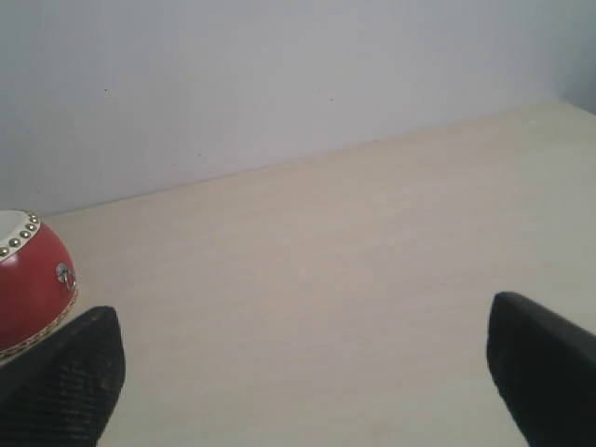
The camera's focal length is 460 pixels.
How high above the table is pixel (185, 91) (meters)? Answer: 0.137
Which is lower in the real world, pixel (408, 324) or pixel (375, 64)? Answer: pixel (408, 324)
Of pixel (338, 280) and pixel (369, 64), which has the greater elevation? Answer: pixel (369, 64)
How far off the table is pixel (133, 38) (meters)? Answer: 0.219
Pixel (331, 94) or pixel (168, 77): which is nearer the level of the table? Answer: pixel (331, 94)
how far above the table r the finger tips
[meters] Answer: 0.196
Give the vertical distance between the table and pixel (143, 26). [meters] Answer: 0.231
